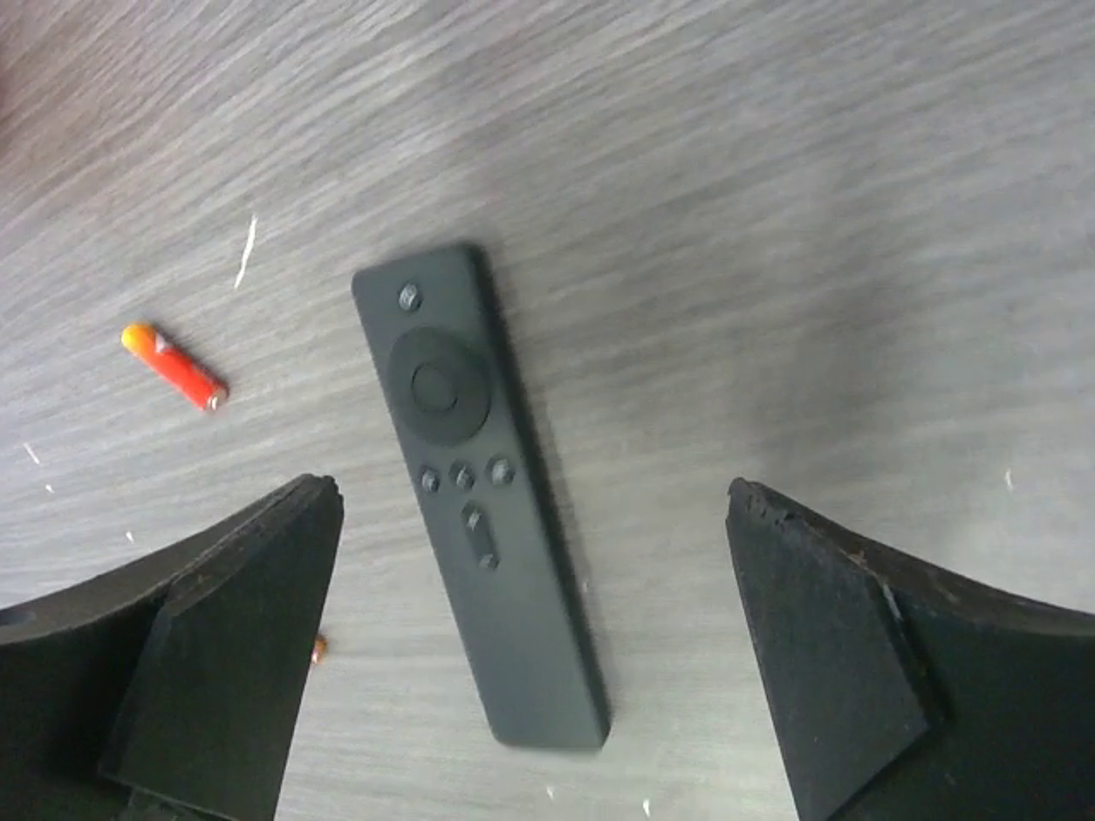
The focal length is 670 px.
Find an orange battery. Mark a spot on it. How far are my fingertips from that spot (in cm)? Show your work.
Where the fingertips would meet: pixel (534, 496), depth ≈ 14.9 cm
Orange battery: pixel (142, 341), depth ≈ 23.6 cm
Forward = object depth - fingertip depth = 23.6 - 14.9 = 8.7 cm
Right of the fingertips ≈ -14.1 cm
Down from the fingertips ≈ -4.4 cm
Total distance = sqrt(forward^2 + right^2 + down^2) = sqrt(8.7^2 + (-14.1)^2 + (-4.4)^2) = 17.1 cm
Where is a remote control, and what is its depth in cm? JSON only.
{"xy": [428, 307], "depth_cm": 17.7}
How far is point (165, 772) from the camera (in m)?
0.08
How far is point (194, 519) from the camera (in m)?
0.27
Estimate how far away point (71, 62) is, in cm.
22.1
